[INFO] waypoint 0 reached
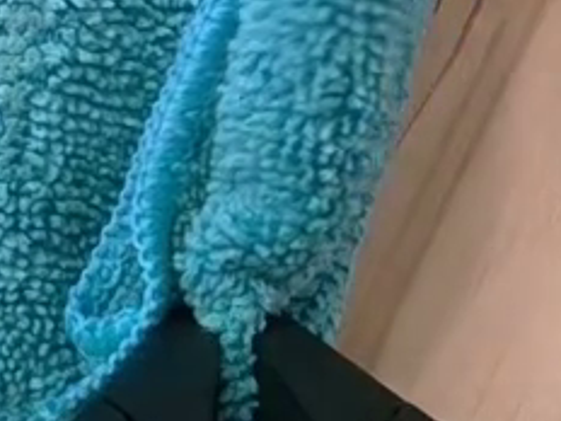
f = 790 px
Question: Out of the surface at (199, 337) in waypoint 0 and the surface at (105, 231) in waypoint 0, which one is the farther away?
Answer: the surface at (105, 231) in waypoint 0

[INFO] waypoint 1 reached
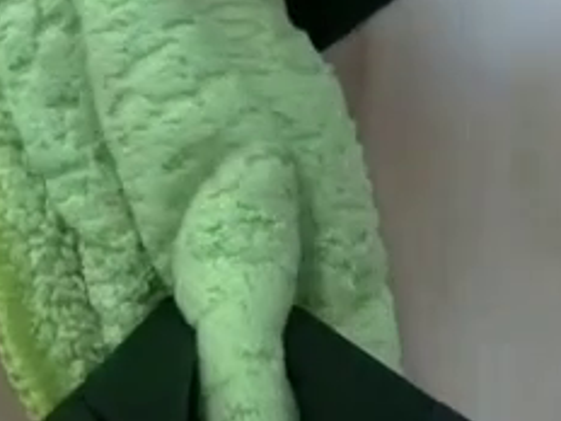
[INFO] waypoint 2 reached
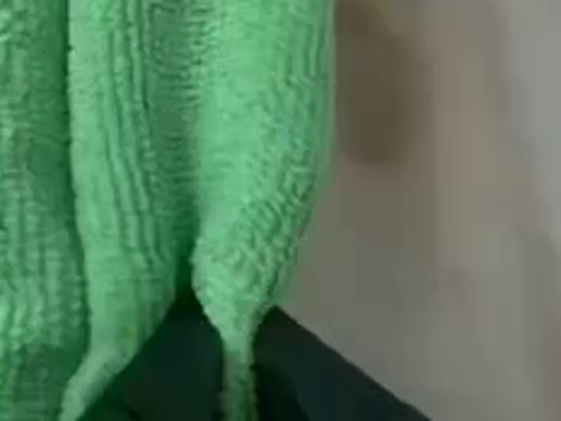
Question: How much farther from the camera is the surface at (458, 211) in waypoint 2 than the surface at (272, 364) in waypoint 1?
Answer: 0.037 m

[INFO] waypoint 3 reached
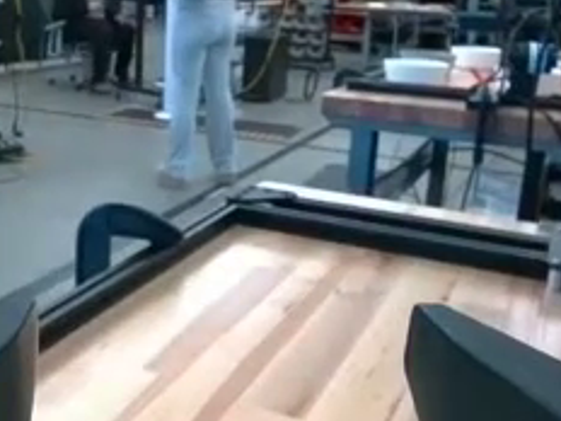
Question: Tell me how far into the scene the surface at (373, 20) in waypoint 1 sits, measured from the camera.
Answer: roughly 0.156 m

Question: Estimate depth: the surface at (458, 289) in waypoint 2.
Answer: roughly 0.119 m

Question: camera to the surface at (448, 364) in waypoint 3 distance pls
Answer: roughly 0.098 m

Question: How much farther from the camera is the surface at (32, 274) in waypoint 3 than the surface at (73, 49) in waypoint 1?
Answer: 2.553 m

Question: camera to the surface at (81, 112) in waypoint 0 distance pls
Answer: roughly 0.114 m

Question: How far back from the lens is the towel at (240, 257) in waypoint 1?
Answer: roughly 0.091 m

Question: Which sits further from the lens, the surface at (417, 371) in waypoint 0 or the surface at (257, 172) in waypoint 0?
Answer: the surface at (417, 371) in waypoint 0

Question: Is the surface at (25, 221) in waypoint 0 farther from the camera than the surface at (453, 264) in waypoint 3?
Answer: nope

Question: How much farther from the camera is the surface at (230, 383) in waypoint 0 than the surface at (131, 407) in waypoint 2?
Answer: 0.021 m

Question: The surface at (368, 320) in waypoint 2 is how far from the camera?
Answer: roughly 0.112 m

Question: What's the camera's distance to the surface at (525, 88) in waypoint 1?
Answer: roughly 0.182 m

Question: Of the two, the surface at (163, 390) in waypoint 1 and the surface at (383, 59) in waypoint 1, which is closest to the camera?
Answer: the surface at (163, 390) in waypoint 1

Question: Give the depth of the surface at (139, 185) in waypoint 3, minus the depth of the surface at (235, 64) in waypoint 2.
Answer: 3.615 m

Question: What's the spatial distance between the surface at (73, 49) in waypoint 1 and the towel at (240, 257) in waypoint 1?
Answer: roughly 0.035 m

